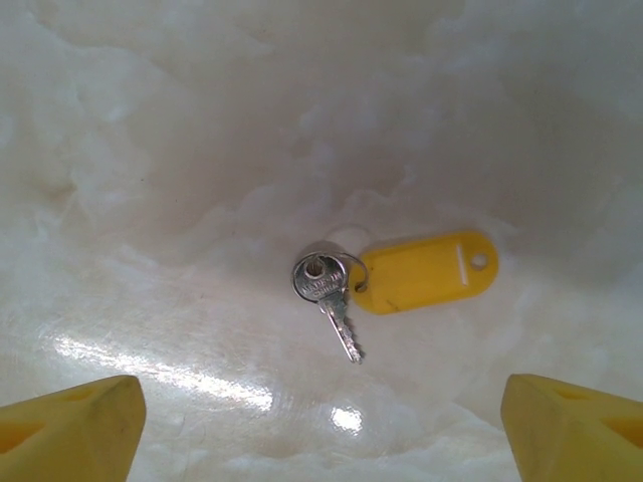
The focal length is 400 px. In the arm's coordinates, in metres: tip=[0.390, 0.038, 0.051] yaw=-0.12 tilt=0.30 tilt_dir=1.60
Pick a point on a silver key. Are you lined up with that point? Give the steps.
Silver key: pixel (327, 291)
Going straight down, the gripper lands at: (328, 329)
Offset right in the picture ≈ 0.000 m
Offset up in the picture ≈ 0.014 m
Picture right, in the arm's axes = (cos(yaw), sin(yaw)) = (cos(-0.12), sin(-0.12)) = (0.993, -0.120)
Picture up, in the arm's axes = (-sin(yaw), cos(yaw)) = (0.120, 0.993)
Move = offset right * picture right + offset up * picture up = 0.000 * (0.993, -0.120) + 0.014 * (0.120, 0.993) = (0.002, 0.014) m
Target = tip + move = (0.390, 0.038) + (0.002, 0.014) = (0.392, 0.052) m
Distance to move = sqrt(0.002^2 + 0.014^2) = 0.014 m
Lined up (within 0.02 m)? 0.014 < 0.02, so yes
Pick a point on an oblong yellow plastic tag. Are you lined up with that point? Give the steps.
Oblong yellow plastic tag: pixel (427, 271)
Going straight down, the gripper lands at: (328, 329)
Offset right in the picture ≈ 0.032 m
Offset up in the picture ≈ 0.021 m
Picture right, in the arm's axes = (cos(yaw), sin(yaw)) = (cos(-0.12), sin(-0.12)) = (0.993, -0.120)
Picture up, in the arm's axes = (-sin(yaw), cos(yaw)) = (0.120, 0.993)
Move = offset right * picture right + offset up * picture up = 0.032 * (0.993, -0.120) + 0.021 * (0.120, 0.993) = (0.034, 0.017) m
Target = tip + move = (0.390, 0.038) + (0.034, 0.017) = (0.424, 0.055) m
Distance to move = sqrt(0.034^2 + 0.017^2) = 0.038 m
Lined up (within 0.02 m)? 0.038 >= 0.02, so no
